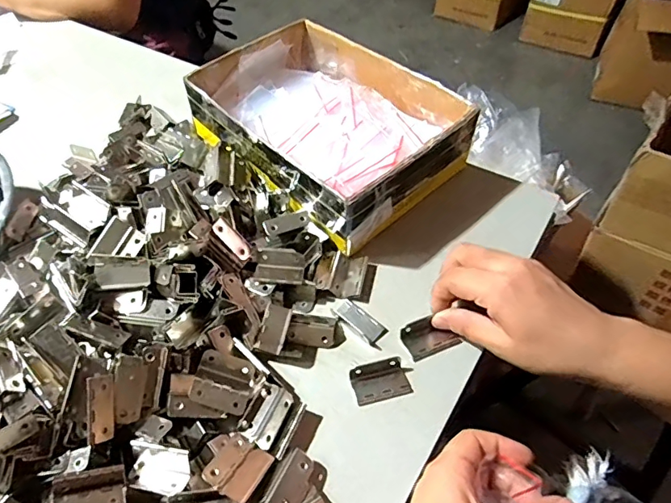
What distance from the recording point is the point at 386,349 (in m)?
0.387

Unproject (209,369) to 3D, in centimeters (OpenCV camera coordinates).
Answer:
(-9.5, 8.8, 35.2)

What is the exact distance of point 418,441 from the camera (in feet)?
1.136

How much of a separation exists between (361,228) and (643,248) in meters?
0.388

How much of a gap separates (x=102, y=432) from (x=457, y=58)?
6.902ft

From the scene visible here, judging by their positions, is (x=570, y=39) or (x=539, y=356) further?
(x=570, y=39)

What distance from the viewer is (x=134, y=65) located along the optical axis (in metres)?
0.628

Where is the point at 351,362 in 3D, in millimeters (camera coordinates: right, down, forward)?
(11, 86, 378)

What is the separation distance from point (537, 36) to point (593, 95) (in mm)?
333

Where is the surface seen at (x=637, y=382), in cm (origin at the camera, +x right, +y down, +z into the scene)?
(18.8, 8.2, 32.4)

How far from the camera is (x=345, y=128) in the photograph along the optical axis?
0.479 metres

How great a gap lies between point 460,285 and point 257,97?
31.6 centimetres

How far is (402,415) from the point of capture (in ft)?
1.167

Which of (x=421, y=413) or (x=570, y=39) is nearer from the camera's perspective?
(x=421, y=413)

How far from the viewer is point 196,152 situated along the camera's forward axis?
0.494m

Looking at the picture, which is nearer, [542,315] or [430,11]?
[542,315]

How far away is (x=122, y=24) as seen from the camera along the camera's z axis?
0.749 meters

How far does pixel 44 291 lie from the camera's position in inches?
13.87

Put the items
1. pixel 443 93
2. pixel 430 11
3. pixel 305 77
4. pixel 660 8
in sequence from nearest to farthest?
pixel 443 93, pixel 305 77, pixel 660 8, pixel 430 11

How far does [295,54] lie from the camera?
0.562 meters

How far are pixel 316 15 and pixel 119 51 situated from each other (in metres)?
1.858

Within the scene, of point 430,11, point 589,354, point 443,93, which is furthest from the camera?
point 430,11

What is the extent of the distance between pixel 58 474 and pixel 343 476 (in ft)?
0.593
